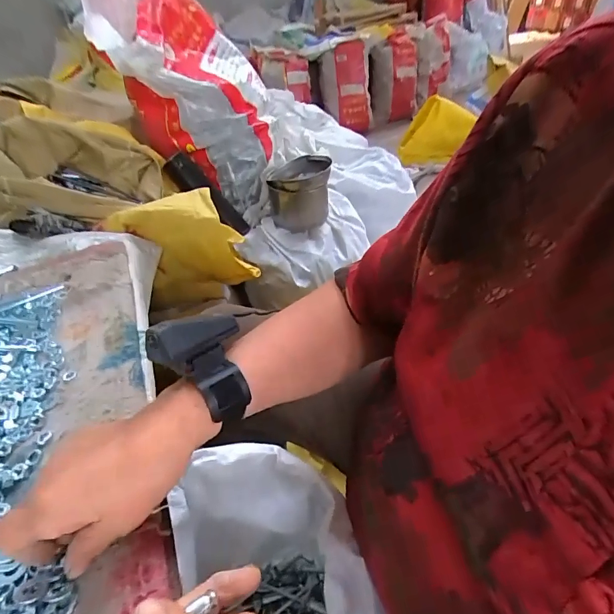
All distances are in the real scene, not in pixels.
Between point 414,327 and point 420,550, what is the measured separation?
15.4 centimetres

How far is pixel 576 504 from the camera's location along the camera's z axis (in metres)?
0.178

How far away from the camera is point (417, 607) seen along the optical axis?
0.277 metres

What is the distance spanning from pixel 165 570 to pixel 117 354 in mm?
223

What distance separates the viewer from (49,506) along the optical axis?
246 millimetres

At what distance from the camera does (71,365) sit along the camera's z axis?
424 mm

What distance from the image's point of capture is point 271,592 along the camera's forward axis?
572 millimetres

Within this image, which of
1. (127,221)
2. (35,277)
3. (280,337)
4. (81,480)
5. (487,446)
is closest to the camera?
(487,446)

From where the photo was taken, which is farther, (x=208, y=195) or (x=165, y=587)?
(x=208, y=195)

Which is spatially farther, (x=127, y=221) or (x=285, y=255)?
(x=285, y=255)

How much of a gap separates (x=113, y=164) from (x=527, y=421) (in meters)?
0.831

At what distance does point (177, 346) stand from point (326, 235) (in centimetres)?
63.1

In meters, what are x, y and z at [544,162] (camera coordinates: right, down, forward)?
(0.126, -0.077, 0.210)

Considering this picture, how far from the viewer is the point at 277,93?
1.325 m

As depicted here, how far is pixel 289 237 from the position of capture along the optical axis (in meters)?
0.884

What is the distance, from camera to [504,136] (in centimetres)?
22.3

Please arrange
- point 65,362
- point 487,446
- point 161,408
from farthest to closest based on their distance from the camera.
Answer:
point 65,362 → point 161,408 → point 487,446

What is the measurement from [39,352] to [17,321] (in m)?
0.065

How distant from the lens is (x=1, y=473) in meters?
0.337

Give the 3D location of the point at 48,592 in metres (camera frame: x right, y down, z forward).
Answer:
(-0.176, 0.194, 0.270)

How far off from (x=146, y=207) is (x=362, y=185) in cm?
66.3

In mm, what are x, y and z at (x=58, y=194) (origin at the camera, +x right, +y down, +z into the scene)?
(-423, -192, 676)

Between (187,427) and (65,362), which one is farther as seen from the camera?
(65,362)
